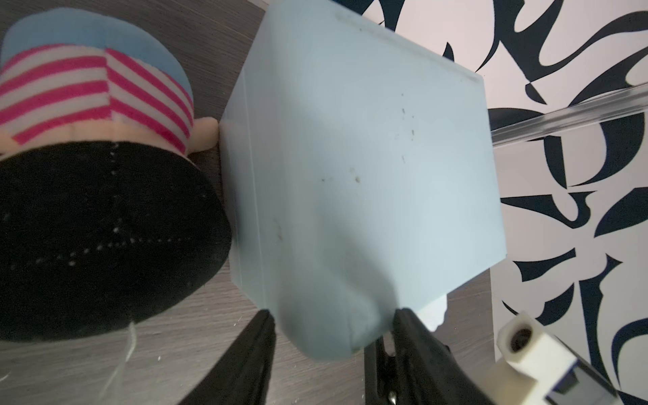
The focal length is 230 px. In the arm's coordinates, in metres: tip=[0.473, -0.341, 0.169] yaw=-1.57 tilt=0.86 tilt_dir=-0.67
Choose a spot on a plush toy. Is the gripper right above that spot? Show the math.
Plush toy: pixel (115, 238)
Going straight down, the gripper lands at: (329, 323)
Offset right in the image: about -0.077 m
Offset up in the image: about 0.034 m
Image right, in the arm's axes = (cos(yaw), sin(yaw)) = (cos(-1.57), sin(-1.57)) = (0.001, -1.000)
Image up, in the arm's axes = (-sin(yaw), cos(yaw)) = (1.000, 0.001)
Move = offset right * image right + offset up * image up = -0.077 * (0.001, -1.000) + 0.034 * (1.000, 0.001) = (0.034, 0.077) m
Goal = tip + move = (0.473, -0.341) + (0.034, 0.077) = (0.507, -0.264) m
Distance to move = sqrt(0.034^2 + 0.077^2) = 0.084 m
Lined up (within 0.02 m)? 0.084 >= 0.02, so no
